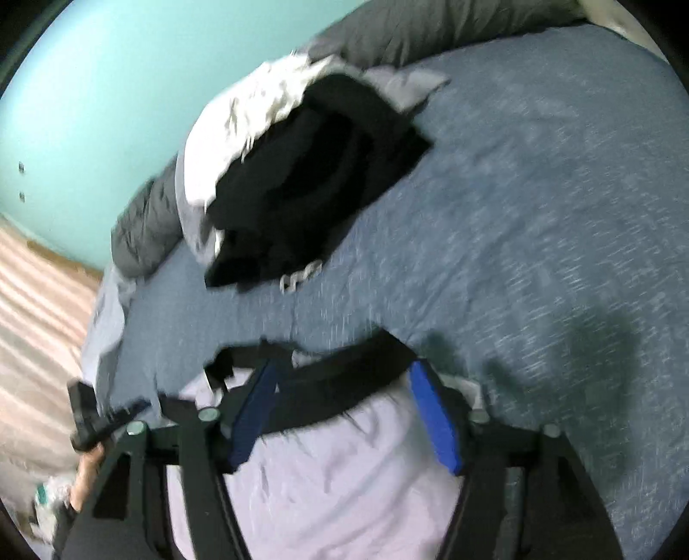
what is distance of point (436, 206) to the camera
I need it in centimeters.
25.6

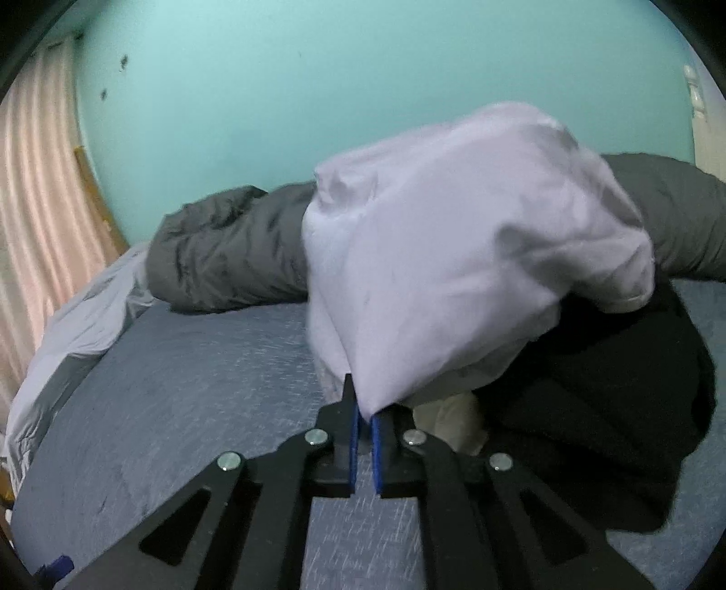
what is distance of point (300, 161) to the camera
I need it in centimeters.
71.9

